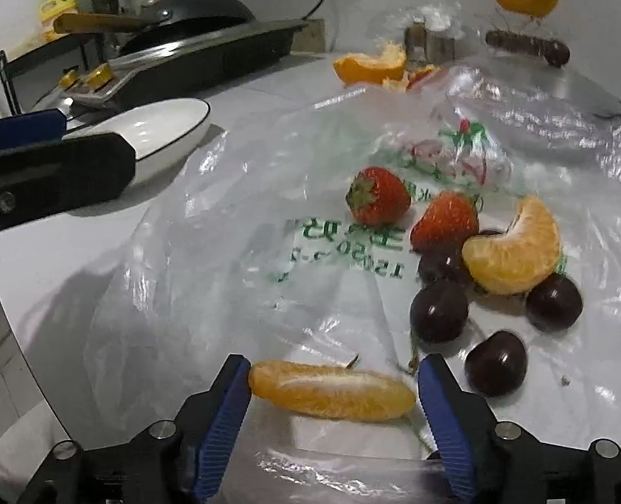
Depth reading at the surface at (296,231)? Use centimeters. It's 21.5 cm away.
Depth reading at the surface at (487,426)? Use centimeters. It's 7.3 cm away.
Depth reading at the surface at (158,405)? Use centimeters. It's 13.3 cm away.
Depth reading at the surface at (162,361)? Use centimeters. It's 15.1 cm away.
